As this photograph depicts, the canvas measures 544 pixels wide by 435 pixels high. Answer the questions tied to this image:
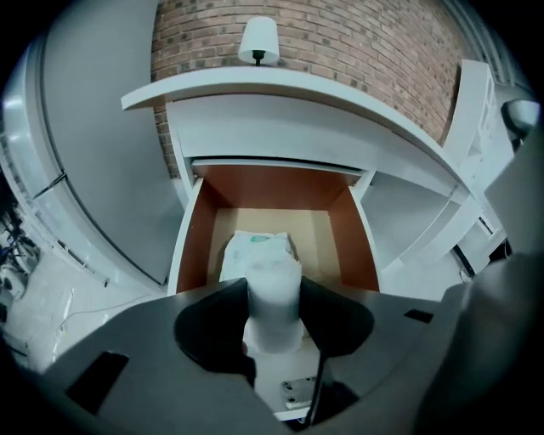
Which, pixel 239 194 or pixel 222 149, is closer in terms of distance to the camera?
pixel 222 149

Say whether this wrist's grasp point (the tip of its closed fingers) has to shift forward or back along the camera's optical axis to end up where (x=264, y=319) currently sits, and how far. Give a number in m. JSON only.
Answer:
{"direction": "back", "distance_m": 0.029}

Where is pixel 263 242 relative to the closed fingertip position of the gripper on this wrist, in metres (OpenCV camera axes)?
(-0.022, -0.014, 0.073)

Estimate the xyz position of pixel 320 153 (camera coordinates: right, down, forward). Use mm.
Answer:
(59, -78, 146)

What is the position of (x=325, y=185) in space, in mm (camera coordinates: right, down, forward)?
(81, -47, 191)

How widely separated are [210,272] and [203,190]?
0.416ft

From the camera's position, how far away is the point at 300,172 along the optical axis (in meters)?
0.17

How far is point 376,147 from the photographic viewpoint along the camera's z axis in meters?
0.13

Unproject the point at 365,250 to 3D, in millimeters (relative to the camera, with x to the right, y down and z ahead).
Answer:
(127, 49, 153)

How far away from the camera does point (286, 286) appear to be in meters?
0.08

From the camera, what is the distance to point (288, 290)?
78 millimetres

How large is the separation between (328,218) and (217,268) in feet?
0.71

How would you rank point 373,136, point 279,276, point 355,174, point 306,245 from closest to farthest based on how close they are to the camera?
point 279,276 → point 373,136 → point 355,174 → point 306,245

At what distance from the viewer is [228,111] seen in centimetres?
10.3

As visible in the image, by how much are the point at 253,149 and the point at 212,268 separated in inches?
7.21

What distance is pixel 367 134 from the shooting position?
11.9 centimetres

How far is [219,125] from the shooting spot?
0.11 m

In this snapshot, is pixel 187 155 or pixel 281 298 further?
pixel 187 155

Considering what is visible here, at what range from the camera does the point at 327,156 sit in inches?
5.88

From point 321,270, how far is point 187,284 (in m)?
0.20

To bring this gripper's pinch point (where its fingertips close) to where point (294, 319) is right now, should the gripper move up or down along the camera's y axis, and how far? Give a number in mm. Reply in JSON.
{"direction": "down", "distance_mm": 29}

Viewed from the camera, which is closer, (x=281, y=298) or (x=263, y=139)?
(x=281, y=298)

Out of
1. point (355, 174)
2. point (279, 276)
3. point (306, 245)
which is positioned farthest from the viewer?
point (306, 245)

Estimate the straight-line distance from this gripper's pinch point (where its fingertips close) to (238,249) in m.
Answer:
0.09

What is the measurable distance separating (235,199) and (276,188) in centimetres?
7.4

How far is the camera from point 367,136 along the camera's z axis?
0.12 meters

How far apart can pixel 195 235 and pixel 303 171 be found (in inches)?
6.62
